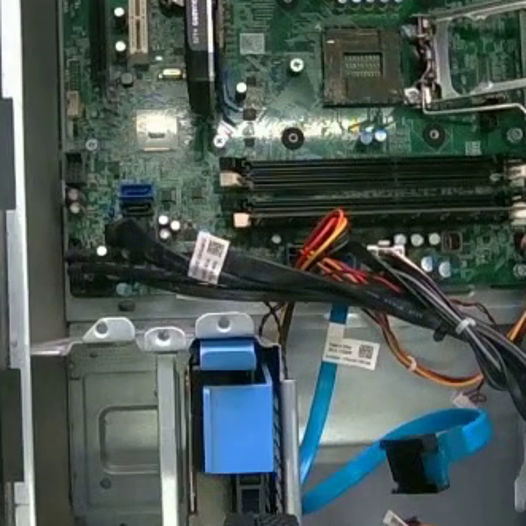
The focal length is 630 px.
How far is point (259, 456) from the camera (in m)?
0.189
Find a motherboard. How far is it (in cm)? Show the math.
Location: (247, 59)
Endpoints: (64, 99), (507, 99)
Apparent size = 507 - 64 = 443 px
Actual size ~ 22.9 cm
Depth = focal length * actual size / apparent size = 630 * 22.9 / 443 = 32.6 cm
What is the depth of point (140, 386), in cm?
34.1
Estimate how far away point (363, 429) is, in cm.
34.5
